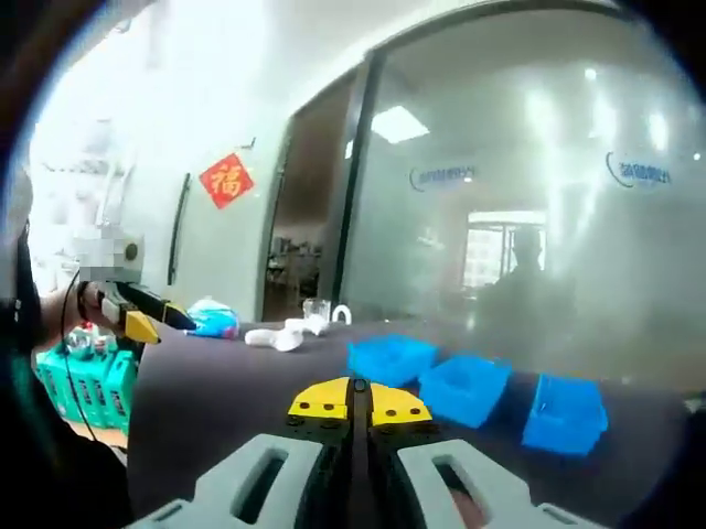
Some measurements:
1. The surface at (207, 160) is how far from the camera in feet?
4 feet
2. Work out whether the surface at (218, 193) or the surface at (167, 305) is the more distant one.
the surface at (218, 193)
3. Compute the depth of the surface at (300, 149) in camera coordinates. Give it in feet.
5 feet
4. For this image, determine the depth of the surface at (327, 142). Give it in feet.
4 feet
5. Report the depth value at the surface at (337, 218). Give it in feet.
3 feet
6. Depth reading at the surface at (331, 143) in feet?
4 feet
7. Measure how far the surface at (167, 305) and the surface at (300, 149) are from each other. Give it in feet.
5 feet
